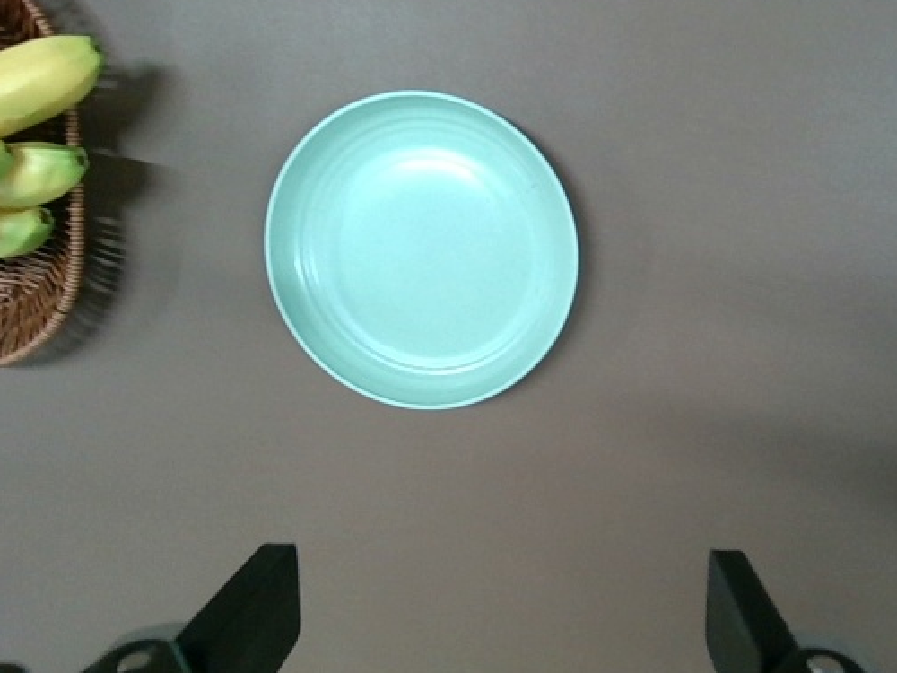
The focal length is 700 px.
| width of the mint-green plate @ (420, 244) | 8 inches. |
